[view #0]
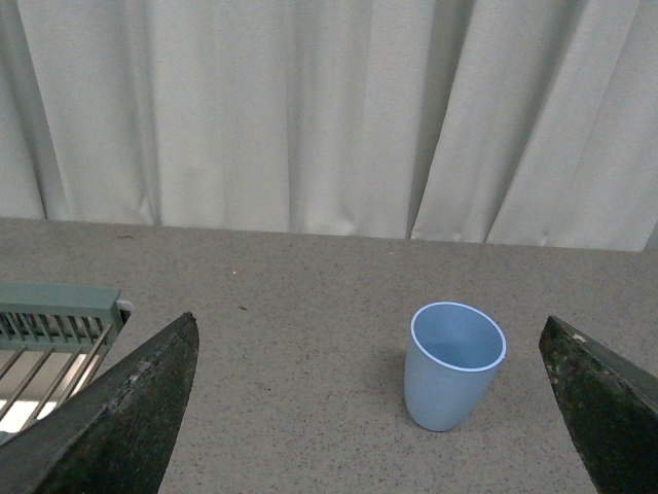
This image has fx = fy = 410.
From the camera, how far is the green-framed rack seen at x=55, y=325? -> roughly 50.7 cm
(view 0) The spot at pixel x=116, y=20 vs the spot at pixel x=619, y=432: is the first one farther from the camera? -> yes
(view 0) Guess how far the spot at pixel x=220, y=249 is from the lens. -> roughly 61.5 cm
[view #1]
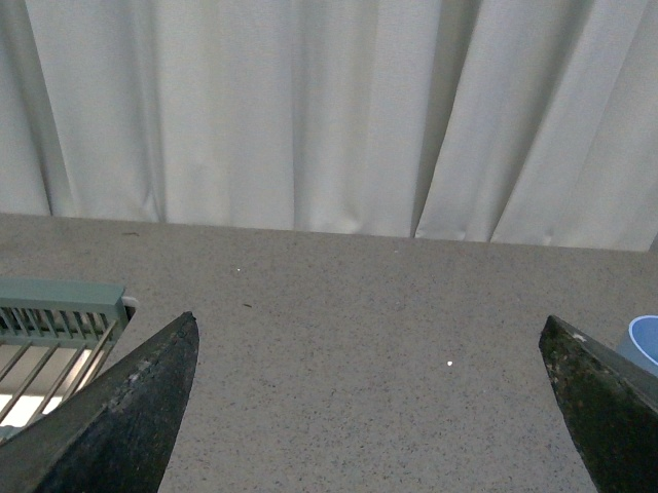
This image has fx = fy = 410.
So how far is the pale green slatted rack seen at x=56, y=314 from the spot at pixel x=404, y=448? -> roughly 43.6 cm
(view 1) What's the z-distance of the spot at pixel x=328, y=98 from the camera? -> roughly 55.6 cm
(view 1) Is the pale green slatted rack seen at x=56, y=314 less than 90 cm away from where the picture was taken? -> yes
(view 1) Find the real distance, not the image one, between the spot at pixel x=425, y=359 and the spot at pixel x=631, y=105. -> roughly 45.1 cm
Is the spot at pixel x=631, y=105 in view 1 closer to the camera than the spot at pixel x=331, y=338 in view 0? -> no
